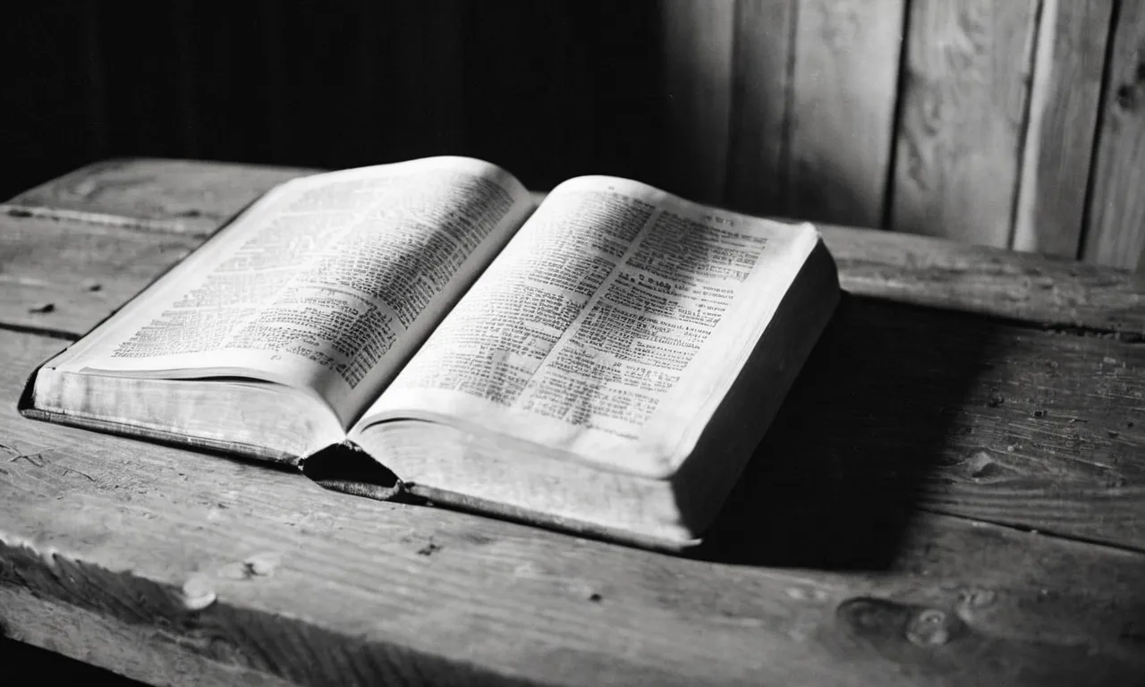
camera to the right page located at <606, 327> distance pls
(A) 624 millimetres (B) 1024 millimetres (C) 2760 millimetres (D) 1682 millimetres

(A) 624 millimetres

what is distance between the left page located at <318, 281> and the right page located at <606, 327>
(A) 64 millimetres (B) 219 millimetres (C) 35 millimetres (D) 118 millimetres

(D) 118 millimetres

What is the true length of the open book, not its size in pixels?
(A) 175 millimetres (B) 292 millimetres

(B) 292 millimetres

